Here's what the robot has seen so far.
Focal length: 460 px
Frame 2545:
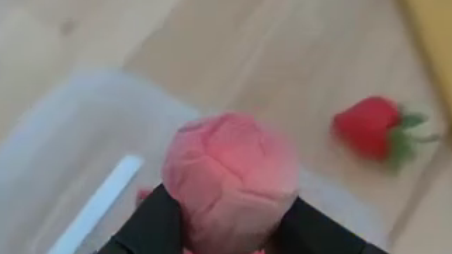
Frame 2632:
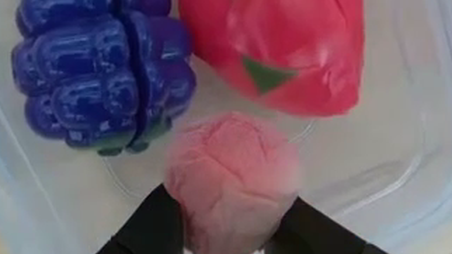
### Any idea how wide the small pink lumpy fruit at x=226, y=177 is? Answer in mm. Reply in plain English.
Maybe 25 mm.

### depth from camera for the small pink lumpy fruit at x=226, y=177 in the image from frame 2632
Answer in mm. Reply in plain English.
86 mm.

